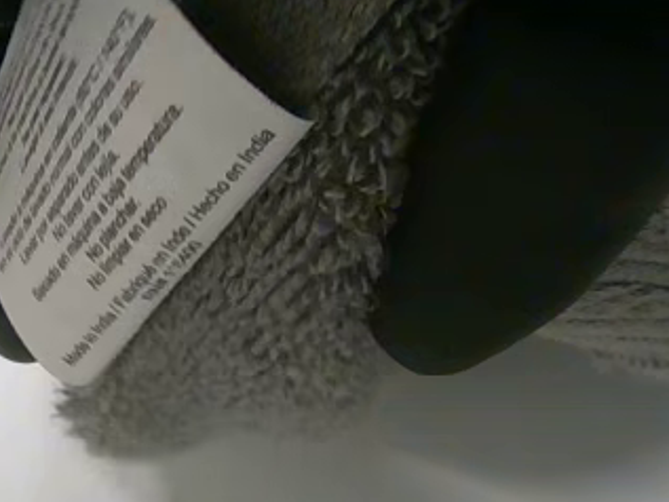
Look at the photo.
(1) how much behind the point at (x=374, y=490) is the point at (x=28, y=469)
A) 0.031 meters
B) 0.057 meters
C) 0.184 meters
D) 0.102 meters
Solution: B) 0.057 meters
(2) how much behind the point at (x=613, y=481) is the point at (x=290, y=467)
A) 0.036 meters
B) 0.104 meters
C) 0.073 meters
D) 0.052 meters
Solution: A) 0.036 meters
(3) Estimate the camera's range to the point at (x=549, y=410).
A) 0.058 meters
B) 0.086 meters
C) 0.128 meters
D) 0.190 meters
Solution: D) 0.190 meters
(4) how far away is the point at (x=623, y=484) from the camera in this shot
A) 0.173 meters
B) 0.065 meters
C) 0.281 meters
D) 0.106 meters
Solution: A) 0.173 meters
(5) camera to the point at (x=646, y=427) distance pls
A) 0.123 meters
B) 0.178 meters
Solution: B) 0.178 meters
